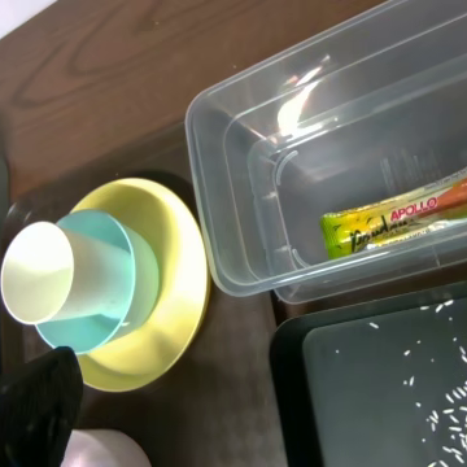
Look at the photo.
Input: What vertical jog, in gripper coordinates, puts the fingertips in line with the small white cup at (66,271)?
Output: 80 mm down
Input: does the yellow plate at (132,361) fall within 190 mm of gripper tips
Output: no
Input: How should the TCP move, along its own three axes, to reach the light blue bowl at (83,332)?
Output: 169 mm left / 152 mm down / 212 mm forward
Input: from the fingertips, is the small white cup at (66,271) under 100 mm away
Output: no
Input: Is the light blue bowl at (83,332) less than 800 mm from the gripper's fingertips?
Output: yes
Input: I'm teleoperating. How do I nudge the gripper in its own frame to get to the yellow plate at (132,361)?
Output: 133 mm left / 185 mm down / 215 mm forward
